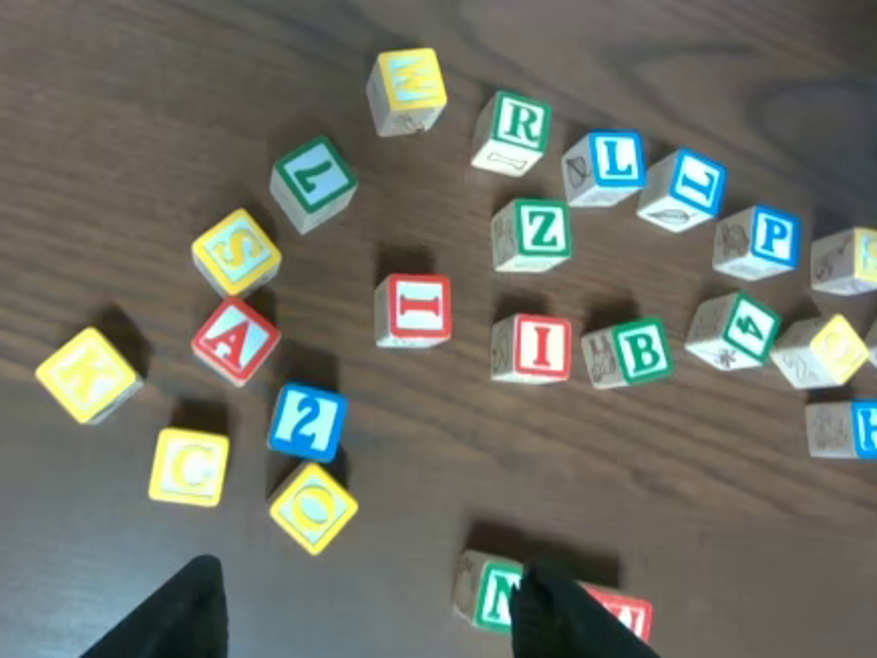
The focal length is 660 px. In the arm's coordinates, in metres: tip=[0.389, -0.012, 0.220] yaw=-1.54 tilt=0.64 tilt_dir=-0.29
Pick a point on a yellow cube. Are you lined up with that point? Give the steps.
Yellow cube: at (312, 504)
Going straight down, the gripper lands at: (253, 501)
Error right in the picture ≈ 0.024 m
Error up in the picture ≈ 0.000 m
Picture right, in the arm's axes = (cos(yaw), sin(yaw)) = (cos(-1.54), sin(-1.54)) = (0.031, -1.000)
Picture up, in the arm's axes = (-sin(yaw), cos(yaw)) = (1.000, 0.031)
Move = error right × picture right + error up × picture up = 0.024 × (0.031, -1.000) + 0.000 × (1.000, 0.031) = (0.001, -0.024) m
Goal = tip + move = (0.389, -0.012) + (0.001, -0.024) = (0.390, -0.036) m
Distance to move = √(0.001² + (-0.024)²) = 0.024 m
Lined up (within 0.02 m)? 0.024 ≥ 0.02, so no
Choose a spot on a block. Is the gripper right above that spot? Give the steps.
Block: at (89, 379)
Going straight down, the gripper lands at: (253, 501)
Error right in the picture ≈ -0.071 m
Error up in the picture ≈ 0.052 m
Picture right, in the arm's axes = (cos(yaw), sin(yaw)) = (cos(-1.54), sin(-1.54)) = (0.031, -1.000)
Picture up, in the arm's axes = (-sin(yaw), cos(yaw)) = (1.000, 0.031)
Move = error right × picture right + error up × picture up = -0.071 × (0.031, -1.000) + 0.052 × (1.000, 0.031) = (0.050, 0.073) m
Goal = tip + move = (0.389, -0.012) + (0.050, 0.073) = (0.439, 0.061) m
Distance to move = √(0.050² + 0.073²) = 0.088 m
Lined up (within 0.02 m)? 0.088 ≥ 0.02, so no
